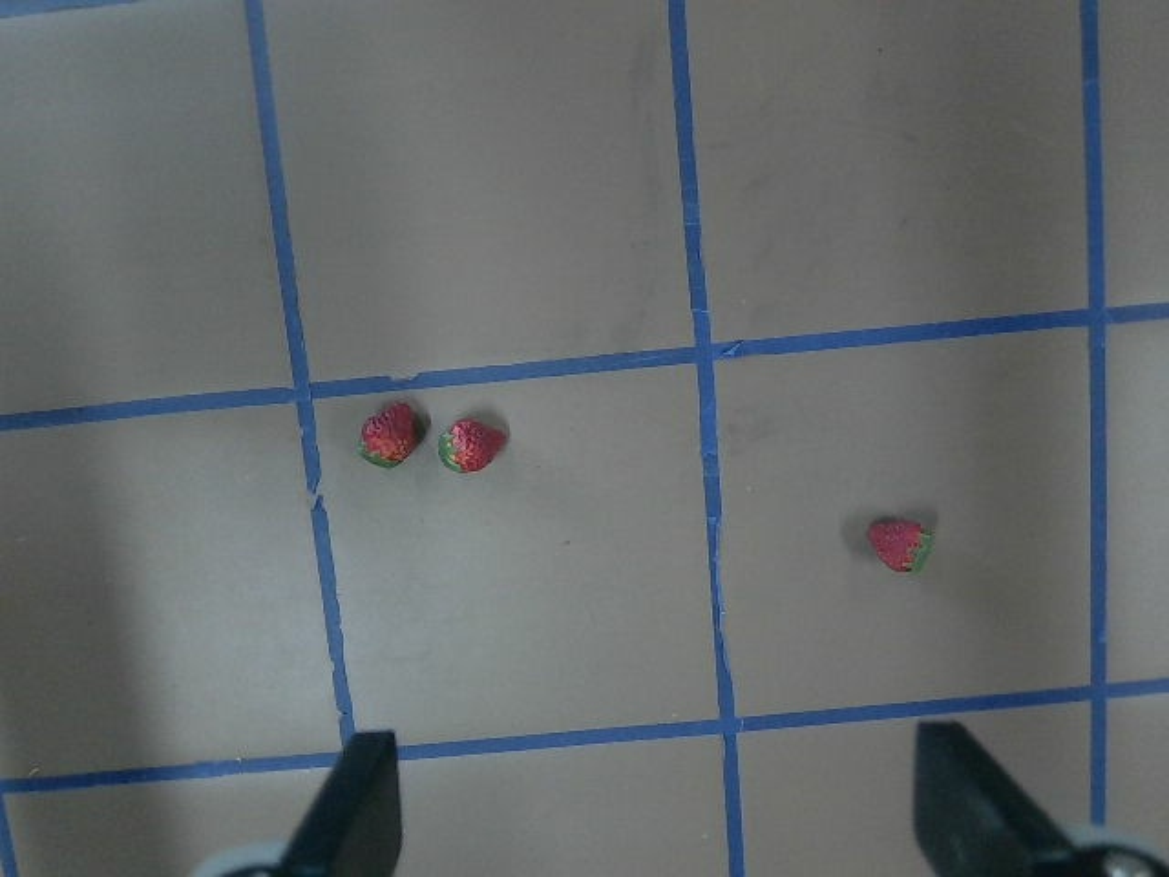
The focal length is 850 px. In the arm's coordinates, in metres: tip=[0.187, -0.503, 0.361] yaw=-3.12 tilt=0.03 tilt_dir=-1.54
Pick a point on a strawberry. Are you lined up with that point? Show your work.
Strawberry: at (903, 543)
Going straight down, the gripper lands at: (613, 493)
Gap right in the picture ≈ 0.169 m
Gap up in the picture ≈ -0.030 m
Picture right, in the arm's axes = (cos(yaw), sin(yaw)) = (cos(-3.12), sin(-3.12)) = (-1.000, -0.022)
Picture up, in the arm's axes = (-sin(yaw), cos(yaw)) = (0.022, -1.000)
Move = gap right × picture right + gap up × picture up = 0.169 × (-1.000, -0.022) + (-0.030) × (0.022, -1.000) = (-0.170, 0.026) m
Target = tip + move = (0.187, -0.503) + (-0.170, 0.026) = (0.017, -0.477) m
Distance to move = √((-0.170)² + 0.026²) = 0.172 m
Lined up (within 0.02 m)? 0.172 ≥ 0.02, so no
